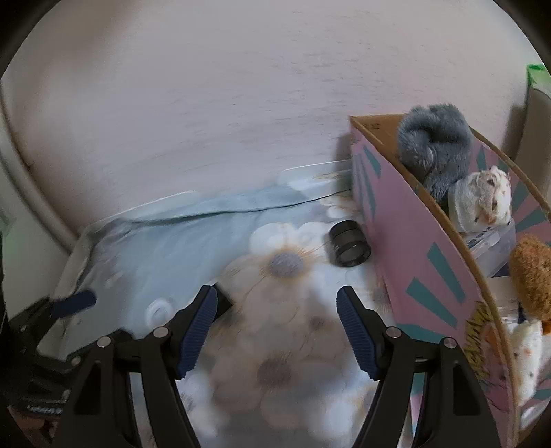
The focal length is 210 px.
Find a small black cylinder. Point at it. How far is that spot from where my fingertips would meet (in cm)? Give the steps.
Where the fingertips would meet: at (278, 292), depth: about 12.9 cm
Small black cylinder: at (349, 243), depth: about 17.9 cm
Forward = object depth - fingertip depth = 17.9 - 12.9 = 5.0 cm
Right of the fingertips: about 6.2 cm
Down from the fingertips: about -2.8 cm
Straight-line distance = sqrt(forward^2 + right^2 + down^2) = sqrt(5.0^2 + 6.2^2 + (-2.8)^2) = 8.4 cm
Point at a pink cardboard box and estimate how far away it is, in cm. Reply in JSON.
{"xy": [413, 248], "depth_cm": 12.4}
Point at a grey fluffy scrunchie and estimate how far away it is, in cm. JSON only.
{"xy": [434, 148], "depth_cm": 10.1}
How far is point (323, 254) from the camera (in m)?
0.200
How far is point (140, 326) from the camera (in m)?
0.177
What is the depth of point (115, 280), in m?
0.225
